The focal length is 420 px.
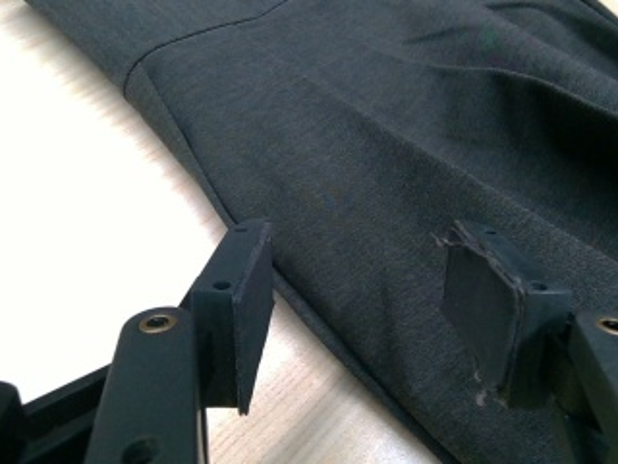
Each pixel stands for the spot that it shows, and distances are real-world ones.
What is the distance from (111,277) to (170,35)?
0.447 ft

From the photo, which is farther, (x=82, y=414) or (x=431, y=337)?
(x=431, y=337)

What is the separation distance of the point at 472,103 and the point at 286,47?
10.4 cm

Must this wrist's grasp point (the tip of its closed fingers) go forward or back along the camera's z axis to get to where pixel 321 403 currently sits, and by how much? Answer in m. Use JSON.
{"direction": "forward", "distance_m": 0.027}

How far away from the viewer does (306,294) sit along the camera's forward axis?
155 mm

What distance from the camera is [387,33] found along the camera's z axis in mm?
242

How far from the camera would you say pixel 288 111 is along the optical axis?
7.82 inches

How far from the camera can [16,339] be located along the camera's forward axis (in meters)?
0.14

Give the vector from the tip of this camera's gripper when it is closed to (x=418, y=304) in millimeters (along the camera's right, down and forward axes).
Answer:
(24, 18, 34)

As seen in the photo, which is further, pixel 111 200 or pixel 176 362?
pixel 111 200

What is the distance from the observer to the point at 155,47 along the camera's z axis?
21.6 cm

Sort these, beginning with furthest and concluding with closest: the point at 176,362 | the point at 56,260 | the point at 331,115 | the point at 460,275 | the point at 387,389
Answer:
the point at 331,115, the point at 56,260, the point at 387,389, the point at 460,275, the point at 176,362

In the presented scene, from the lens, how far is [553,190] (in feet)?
0.63

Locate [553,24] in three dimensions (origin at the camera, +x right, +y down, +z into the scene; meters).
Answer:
(0.156, -0.133, 0.260)

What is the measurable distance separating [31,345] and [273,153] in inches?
4.45

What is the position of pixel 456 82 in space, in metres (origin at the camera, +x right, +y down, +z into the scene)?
(0.079, -0.080, 0.221)

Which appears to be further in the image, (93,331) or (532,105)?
(532,105)

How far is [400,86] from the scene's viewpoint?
8.63 inches

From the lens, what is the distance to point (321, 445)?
13.4 centimetres

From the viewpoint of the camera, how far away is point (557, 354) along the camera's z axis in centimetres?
7.0

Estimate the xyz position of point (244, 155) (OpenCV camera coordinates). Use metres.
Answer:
(-0.028, -0.033, 0.185)

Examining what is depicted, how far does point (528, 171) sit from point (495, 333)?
14.6 cm

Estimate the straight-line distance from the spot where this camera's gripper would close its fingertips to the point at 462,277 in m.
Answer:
0.03

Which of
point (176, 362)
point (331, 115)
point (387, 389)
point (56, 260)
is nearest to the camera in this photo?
point (176, 362)

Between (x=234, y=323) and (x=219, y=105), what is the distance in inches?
5.88

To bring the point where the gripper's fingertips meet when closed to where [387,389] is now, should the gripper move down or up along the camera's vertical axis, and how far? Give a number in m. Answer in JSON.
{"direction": "down", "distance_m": 0.041}

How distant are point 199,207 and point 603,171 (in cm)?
18.9
